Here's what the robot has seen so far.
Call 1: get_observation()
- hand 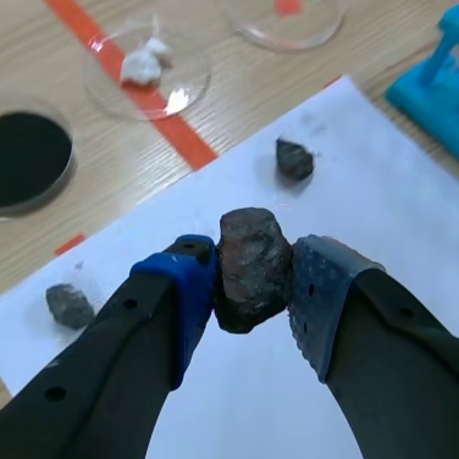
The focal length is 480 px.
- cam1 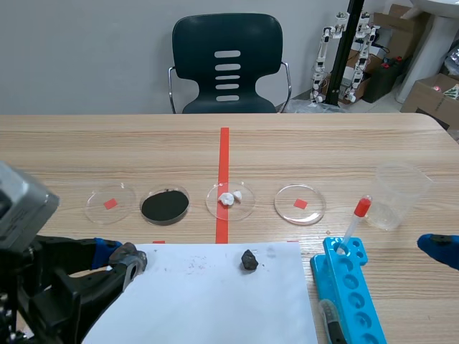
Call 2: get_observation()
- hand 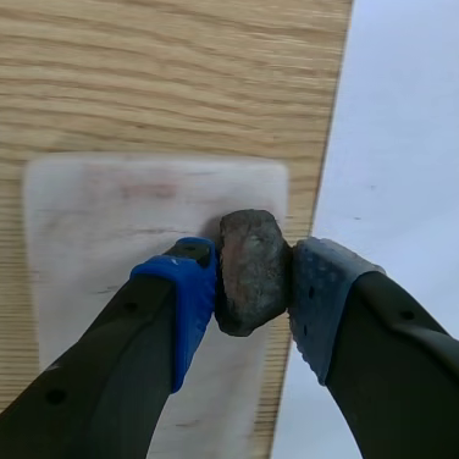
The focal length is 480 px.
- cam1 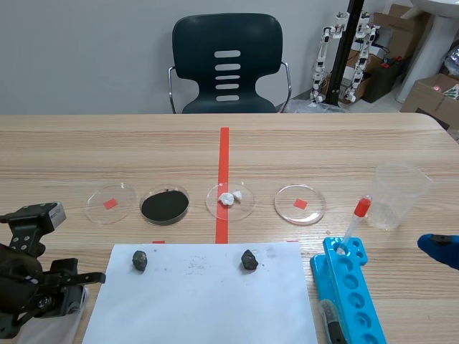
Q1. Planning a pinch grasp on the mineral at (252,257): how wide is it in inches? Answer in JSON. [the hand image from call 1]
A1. {"value_in": 0.9}

